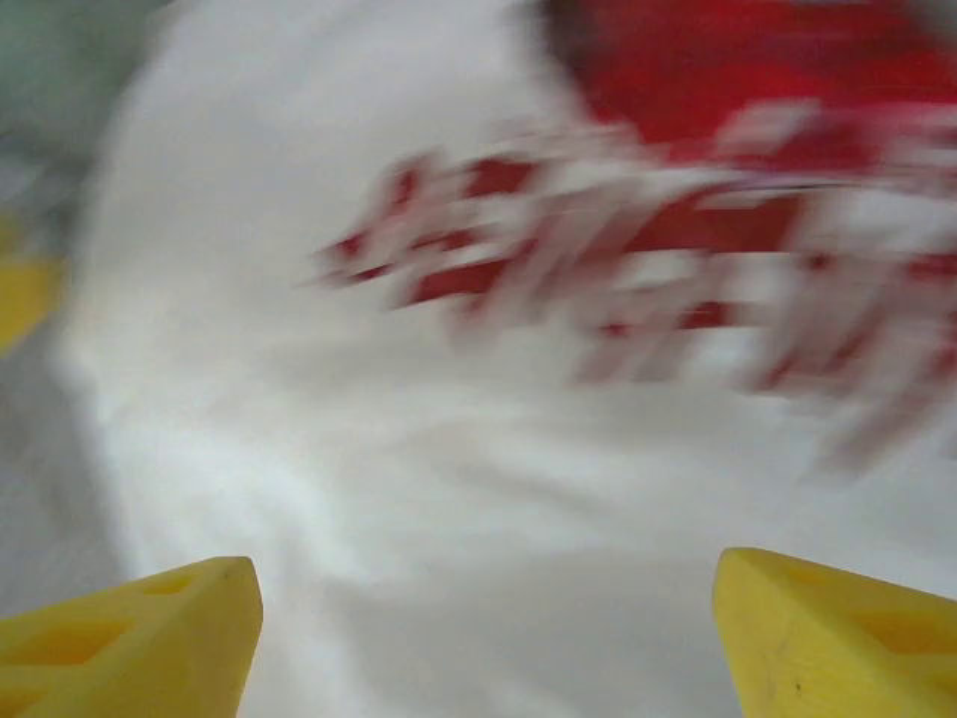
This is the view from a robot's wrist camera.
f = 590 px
> How far should I advance the hand so its fingertips are level with the white t-shirt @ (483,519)?
About 8.6cm
